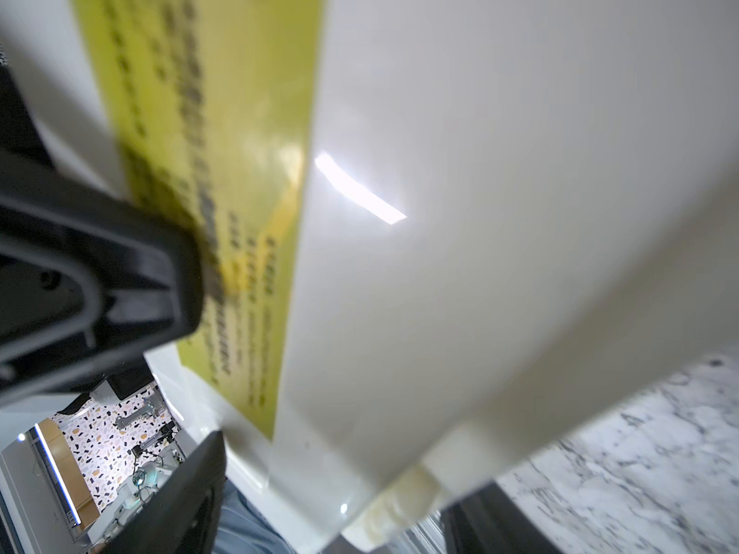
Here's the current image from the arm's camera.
**Question:** Between the spot at pixel 626,460 and the spot at pixel 197,472, which is further from where the shot was taken? Answer in JSON.
**Answer:** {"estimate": "spot at pixel 626,460"}

**Question:** The spot at pixel 624,474 is further than the spot at pixel 178,112 by how much? Give it in meters. Answer in JSON.
**Answer:** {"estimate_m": 0.080}

**Question:** Depth-wise, which is further back, the spot at pixel 92,72 or the spot at pixel 184,413? Answer in JSON.
**Answer:** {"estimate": "spot at pixel 184,413"}

**Question:** How far into the scene is the spot at pixel 517,502, counting from the camera? Give it in meters. Answer in JSON.
**Answer:** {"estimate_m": 0.161}

**Question:** Between the spot at pixel 517,502 and the spot at pixel 626,460, how far is it? Give it in meters. Answer in JSON.
**Answer:** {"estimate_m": 0.064}

